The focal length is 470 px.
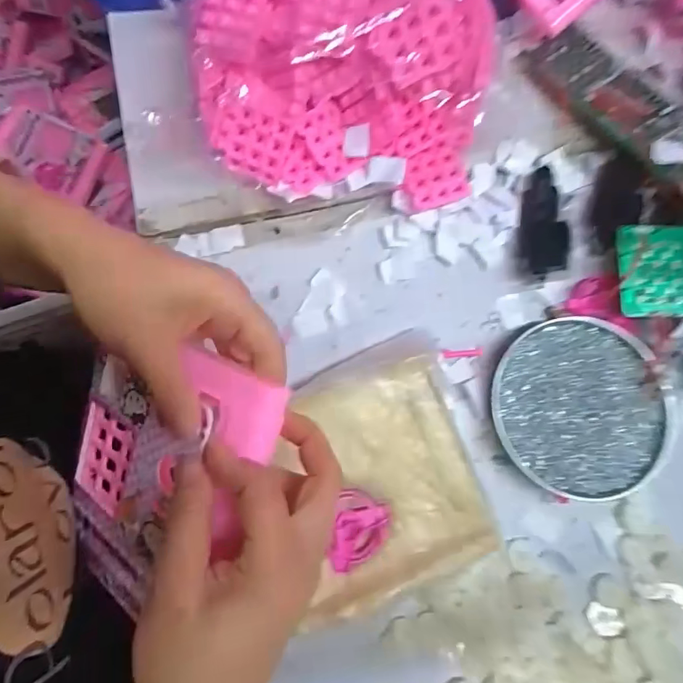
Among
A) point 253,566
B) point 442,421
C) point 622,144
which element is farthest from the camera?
point 622,144

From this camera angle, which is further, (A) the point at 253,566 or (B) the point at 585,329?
(B) the point at 585,329

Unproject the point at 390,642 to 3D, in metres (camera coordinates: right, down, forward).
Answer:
(0.035, 0.222, 0.369)

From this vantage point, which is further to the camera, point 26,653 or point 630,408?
point 630,408

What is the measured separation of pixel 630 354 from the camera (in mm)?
390

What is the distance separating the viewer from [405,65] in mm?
327

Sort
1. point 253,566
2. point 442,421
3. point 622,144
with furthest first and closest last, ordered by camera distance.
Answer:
point 622,144, point 442,421, point 253,566

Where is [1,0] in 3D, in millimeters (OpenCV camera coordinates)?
(-713, -716, 907)

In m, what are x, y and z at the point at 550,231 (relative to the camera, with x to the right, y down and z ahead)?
(0.175, -0.094, 0.397)

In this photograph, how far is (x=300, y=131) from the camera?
1.185 ft

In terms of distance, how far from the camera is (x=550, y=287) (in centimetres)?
41.4

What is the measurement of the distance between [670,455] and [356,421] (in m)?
0.262

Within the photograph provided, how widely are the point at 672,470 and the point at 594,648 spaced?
15.0 cm

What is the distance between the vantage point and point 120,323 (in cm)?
23.0

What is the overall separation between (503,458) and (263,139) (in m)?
0.319

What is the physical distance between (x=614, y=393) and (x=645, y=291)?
0.275 ft

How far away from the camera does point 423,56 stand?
32.7cm

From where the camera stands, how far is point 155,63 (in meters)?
0.407

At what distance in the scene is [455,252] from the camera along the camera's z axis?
1.343 ft

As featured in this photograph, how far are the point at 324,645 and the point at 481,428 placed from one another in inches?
8.07

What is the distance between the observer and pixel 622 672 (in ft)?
1.203

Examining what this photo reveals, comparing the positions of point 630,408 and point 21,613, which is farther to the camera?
point 630,408

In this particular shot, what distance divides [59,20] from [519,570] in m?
1.214
